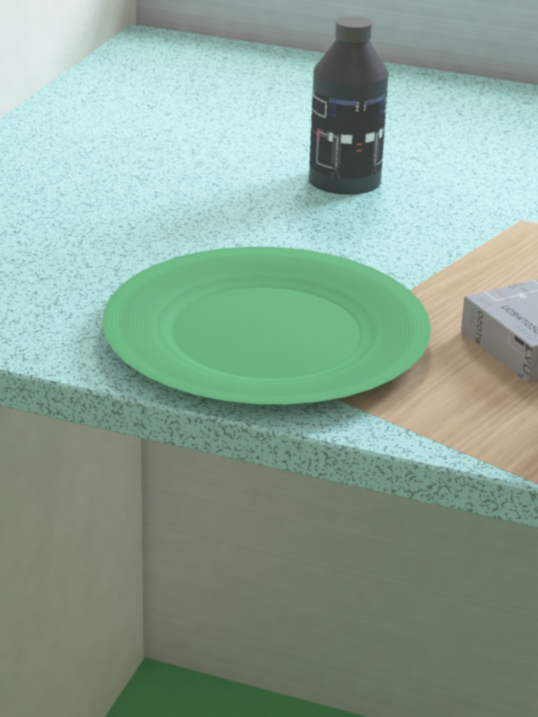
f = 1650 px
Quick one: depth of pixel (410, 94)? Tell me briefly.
I'd estimate 1.60 m.
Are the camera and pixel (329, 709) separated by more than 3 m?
Nope
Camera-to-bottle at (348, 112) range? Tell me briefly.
Somewhere near 1.36 m.
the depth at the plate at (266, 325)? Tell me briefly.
About 1.18 m.
